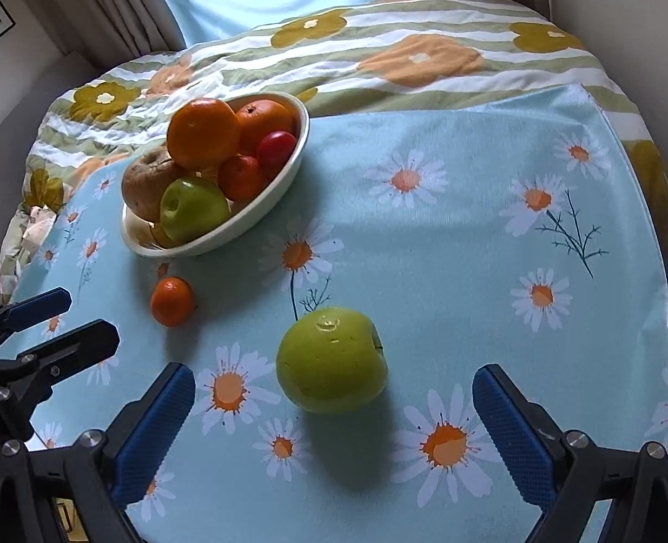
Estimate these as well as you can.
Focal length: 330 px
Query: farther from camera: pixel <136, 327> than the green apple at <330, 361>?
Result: Yes.
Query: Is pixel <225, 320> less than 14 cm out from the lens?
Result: No.
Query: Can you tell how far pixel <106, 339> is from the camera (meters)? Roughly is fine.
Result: 0.12
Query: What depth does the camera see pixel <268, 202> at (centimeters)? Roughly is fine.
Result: 23
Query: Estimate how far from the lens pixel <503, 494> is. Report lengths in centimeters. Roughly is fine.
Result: 12
